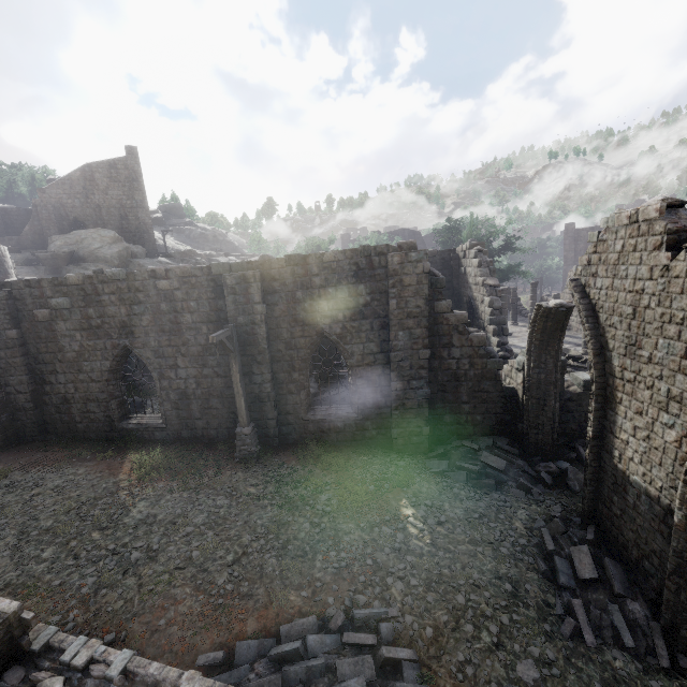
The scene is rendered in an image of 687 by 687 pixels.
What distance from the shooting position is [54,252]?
3356cm

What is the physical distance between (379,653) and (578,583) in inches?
175

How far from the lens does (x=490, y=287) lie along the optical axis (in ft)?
53.0

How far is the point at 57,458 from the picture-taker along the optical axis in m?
12.4

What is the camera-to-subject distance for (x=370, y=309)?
11789 mm

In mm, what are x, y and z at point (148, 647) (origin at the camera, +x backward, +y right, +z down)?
(-6238, -3538, 5527)

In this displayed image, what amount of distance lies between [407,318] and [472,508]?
19.5ft

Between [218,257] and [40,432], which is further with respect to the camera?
[218,257]

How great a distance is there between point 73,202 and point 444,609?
50265 mm

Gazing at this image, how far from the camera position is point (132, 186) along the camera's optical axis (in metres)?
41.4

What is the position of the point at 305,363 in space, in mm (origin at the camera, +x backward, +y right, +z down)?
(-12516, -1388, 724)

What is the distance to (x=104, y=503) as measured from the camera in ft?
32.6

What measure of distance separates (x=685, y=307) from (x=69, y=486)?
15.8 meters

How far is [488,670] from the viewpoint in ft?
19.5

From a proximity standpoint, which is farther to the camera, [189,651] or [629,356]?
[629,356]

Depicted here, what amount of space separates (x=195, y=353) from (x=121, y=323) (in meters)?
2.97

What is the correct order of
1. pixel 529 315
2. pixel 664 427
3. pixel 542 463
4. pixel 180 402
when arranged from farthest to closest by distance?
pixel 529 315
pixel 180 402
pixel 542 463
pixel 664 427

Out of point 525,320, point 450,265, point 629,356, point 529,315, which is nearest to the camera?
point 629,356

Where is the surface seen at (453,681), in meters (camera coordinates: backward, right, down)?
(-5.82, 1.86, 5.72)

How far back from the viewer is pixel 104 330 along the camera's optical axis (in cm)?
1284

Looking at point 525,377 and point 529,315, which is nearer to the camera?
point 525,377

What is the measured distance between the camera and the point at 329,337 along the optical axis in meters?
12.2

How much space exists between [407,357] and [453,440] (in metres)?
3.65
